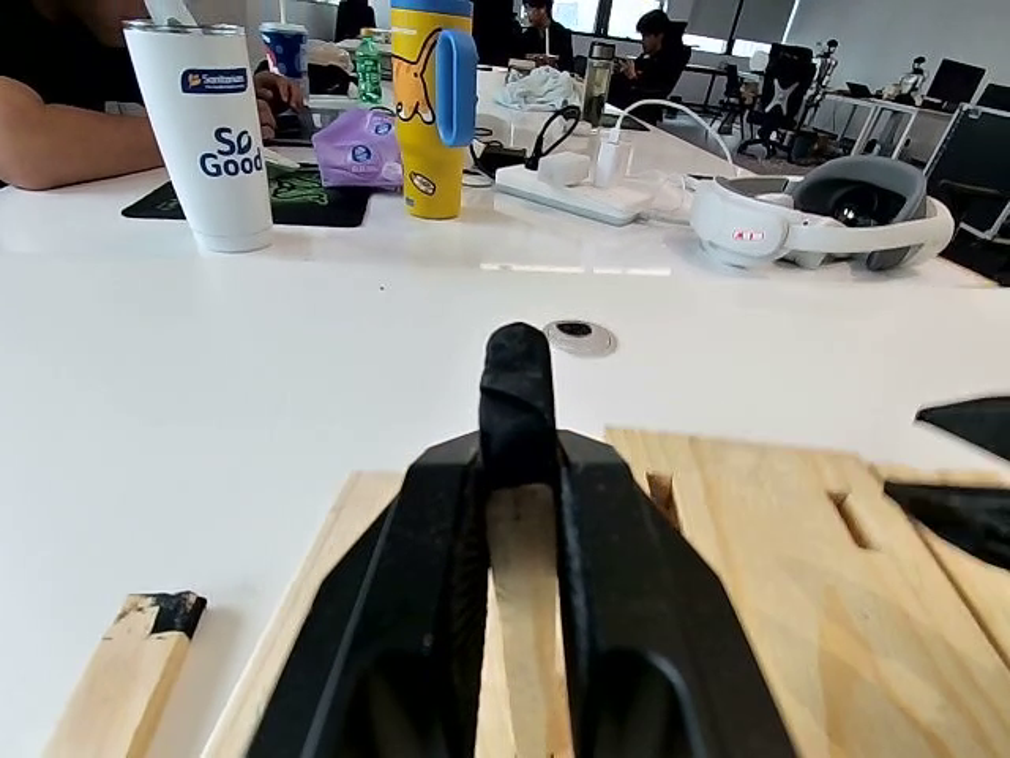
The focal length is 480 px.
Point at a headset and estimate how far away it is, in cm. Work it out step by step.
Location: (864, 206)
Opposite edges: (692, 213), (949, 213)
Span in pixels = 949 − 692 = 257 px
Real span ≈ 28.1 cm
Depth = focal length × real span / span in pixels = 480 × 28.1 / 257 = 52.5 cm
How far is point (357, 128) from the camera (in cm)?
54.4
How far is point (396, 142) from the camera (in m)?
0.54
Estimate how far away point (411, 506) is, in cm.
7.0
